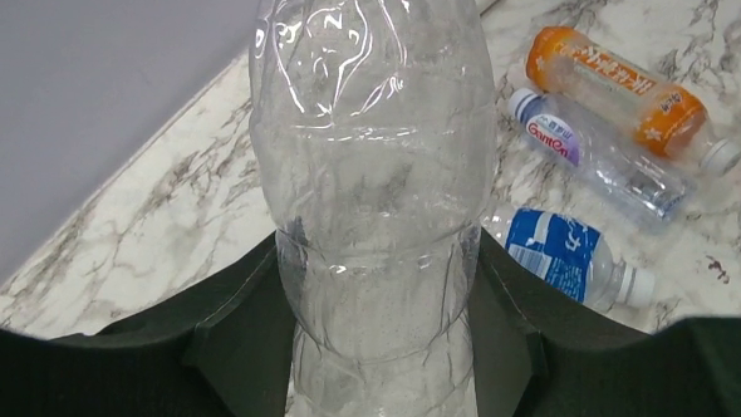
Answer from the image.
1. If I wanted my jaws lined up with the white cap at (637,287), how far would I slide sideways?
18.2 cm to the right
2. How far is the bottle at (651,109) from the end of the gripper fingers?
around 36.1 cm
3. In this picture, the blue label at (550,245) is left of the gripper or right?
right
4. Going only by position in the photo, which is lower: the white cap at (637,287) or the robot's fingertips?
the white cap at (637,287)
